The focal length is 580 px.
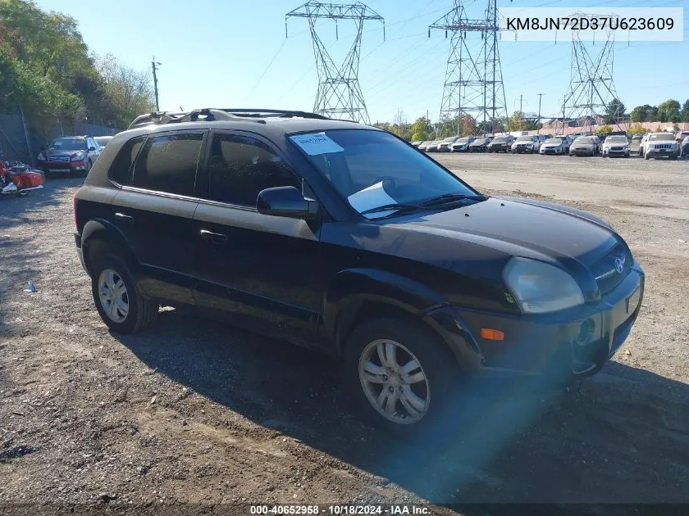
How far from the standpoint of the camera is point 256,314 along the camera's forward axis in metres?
4.02

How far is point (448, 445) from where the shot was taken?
337 centimetres

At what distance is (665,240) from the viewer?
29.3ft

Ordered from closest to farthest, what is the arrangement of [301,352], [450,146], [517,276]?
[517,276]
[301,352]
[450,146]

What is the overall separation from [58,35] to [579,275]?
190ft

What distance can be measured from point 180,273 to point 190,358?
73 centimetres

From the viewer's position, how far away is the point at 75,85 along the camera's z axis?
48369 mm

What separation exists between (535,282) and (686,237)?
7601 mm

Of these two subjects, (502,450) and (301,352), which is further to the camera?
(301,352)

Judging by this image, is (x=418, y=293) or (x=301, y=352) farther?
(x=301, y=352)

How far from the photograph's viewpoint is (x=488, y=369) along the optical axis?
9.71 ft

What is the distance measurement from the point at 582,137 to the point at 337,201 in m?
46.1

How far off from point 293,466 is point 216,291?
59.4 inches

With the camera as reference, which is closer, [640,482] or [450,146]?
[640,482]

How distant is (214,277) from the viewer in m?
4.19

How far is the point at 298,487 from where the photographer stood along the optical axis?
118 inches

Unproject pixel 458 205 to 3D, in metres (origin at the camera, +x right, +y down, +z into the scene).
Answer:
(0.79, -0.37, 4.02)

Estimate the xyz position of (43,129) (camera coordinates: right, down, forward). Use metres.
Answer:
(-15.27, -6.50, 29.23)

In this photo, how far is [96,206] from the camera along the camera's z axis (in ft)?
16.8

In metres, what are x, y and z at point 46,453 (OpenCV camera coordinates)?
(-1.74, 1.14, 3.37)

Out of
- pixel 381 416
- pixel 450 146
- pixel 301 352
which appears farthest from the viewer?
pixel 450 146

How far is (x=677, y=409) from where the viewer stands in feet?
12.0

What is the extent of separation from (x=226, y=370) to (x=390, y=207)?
5.97 ft
